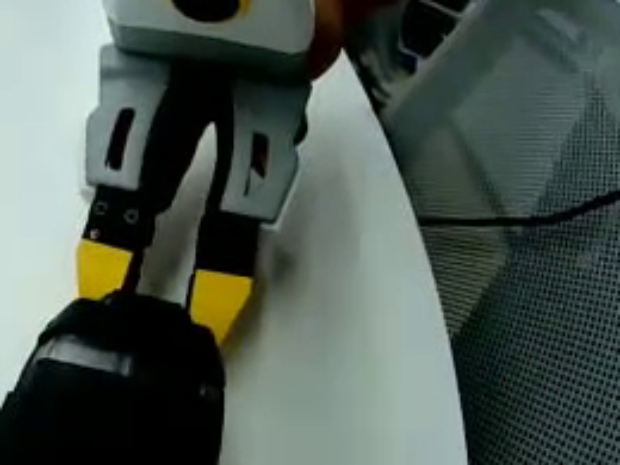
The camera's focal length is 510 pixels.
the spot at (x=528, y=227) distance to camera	0.282 m
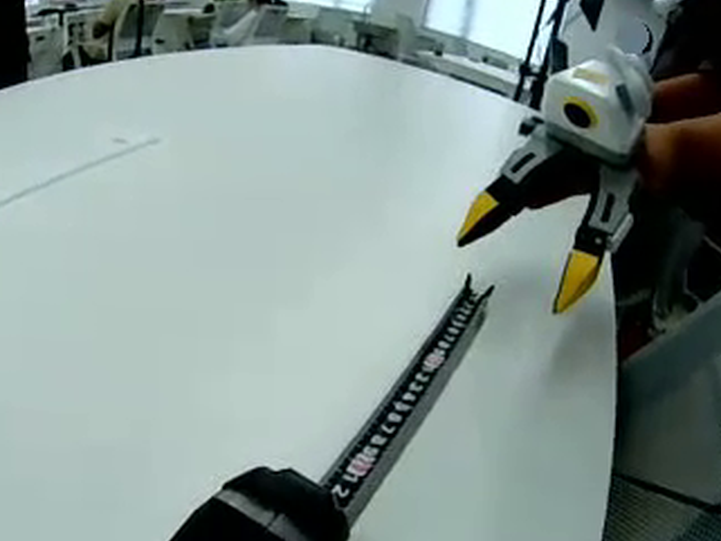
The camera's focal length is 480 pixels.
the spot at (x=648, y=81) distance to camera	0.282 m
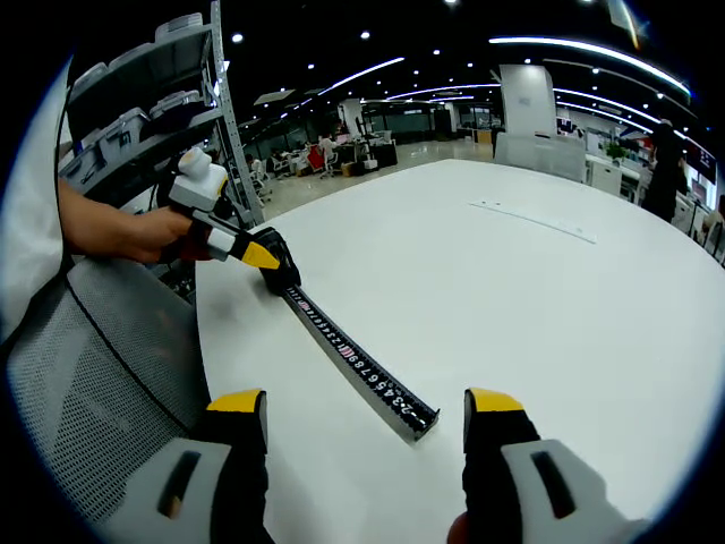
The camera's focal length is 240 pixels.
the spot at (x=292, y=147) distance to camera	5.282 m
